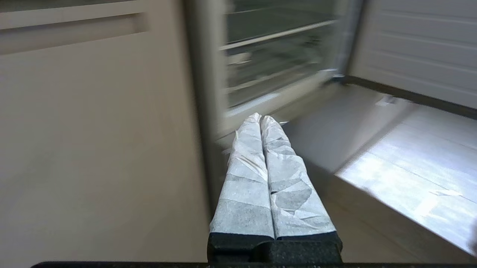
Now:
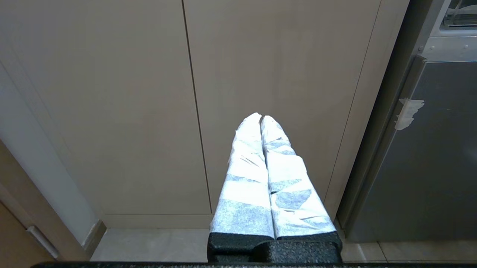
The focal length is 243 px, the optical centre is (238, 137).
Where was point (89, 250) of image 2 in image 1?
out of view
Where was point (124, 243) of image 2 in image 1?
out of view
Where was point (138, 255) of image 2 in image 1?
out of view
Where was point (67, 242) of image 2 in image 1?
out of view
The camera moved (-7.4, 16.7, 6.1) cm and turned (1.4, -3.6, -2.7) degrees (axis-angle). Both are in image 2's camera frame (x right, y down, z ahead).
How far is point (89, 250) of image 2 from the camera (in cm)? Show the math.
Same point in image 1: out of view, so can't triangulate
Estimated depth ≈ 128.8 cm
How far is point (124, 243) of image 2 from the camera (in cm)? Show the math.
Same point in image 1: out of view, so can't triangulate
Estimated depth ≈ 134.3 cm
